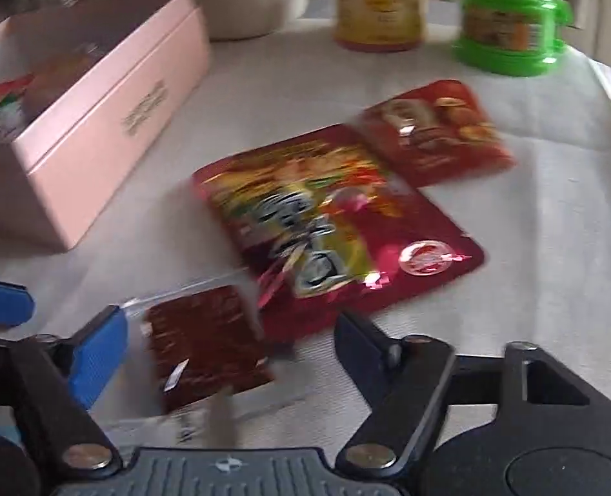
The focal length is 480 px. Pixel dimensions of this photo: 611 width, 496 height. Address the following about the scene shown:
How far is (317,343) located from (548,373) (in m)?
0.102

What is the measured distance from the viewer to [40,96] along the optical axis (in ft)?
0.924

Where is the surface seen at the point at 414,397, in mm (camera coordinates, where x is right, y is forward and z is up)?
(19, 78, -25)

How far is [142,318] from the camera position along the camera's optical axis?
18.6 cm

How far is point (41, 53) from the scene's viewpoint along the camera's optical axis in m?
0.355

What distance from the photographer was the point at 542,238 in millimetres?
203

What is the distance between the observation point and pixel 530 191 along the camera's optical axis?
0.225m

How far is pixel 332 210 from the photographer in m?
0.208

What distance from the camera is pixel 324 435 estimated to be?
14.9cm

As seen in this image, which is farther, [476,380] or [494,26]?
[494,26]

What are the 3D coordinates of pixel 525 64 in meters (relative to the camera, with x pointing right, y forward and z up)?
(0.165, 0.307, 0.127)

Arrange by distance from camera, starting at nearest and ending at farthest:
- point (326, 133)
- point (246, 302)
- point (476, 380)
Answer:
point (476, 380)
point (246, 302)
point (326, 133)

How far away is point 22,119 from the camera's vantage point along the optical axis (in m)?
0.272

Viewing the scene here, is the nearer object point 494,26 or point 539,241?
point 539,241

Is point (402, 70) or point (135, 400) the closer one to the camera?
point (135, 400)

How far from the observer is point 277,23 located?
385 millimetres

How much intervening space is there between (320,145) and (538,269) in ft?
0.419

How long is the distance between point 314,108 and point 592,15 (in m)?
1.357

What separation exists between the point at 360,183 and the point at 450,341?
8.8cm

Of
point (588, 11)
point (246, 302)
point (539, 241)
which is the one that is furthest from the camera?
point (588, 11)

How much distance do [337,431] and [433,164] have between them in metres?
0.146

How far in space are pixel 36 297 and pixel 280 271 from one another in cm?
11.7

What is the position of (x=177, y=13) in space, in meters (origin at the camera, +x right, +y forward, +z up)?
(-0.083, 0.288, 0.158)
